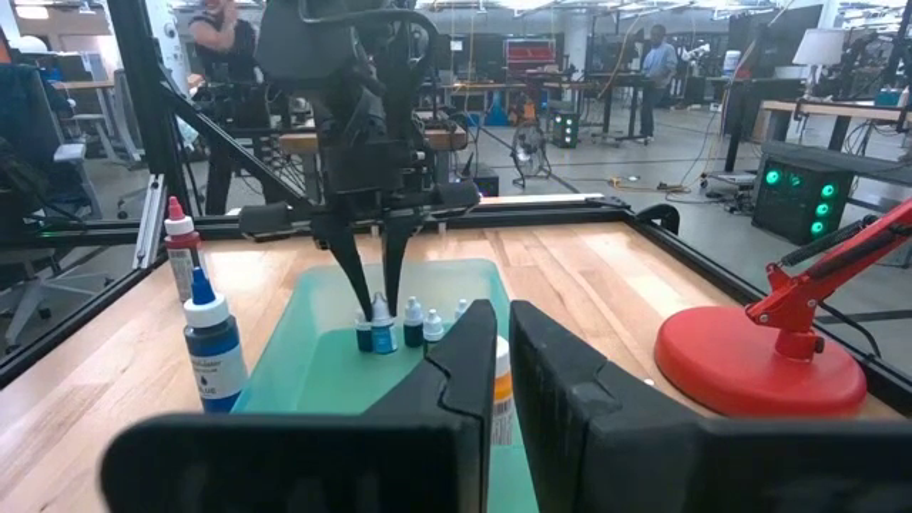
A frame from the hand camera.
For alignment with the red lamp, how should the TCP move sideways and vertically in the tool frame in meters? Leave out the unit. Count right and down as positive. [+0.223, +0.151]
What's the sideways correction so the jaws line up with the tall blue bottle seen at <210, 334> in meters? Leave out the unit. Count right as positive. -0.161
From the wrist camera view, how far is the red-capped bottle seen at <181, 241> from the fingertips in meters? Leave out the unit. 0.358
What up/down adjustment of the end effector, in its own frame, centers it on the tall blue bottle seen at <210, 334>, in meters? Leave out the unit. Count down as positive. +0.086
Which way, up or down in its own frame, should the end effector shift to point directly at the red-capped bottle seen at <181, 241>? down
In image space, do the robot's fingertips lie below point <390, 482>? no
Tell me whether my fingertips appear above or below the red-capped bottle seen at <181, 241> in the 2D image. below
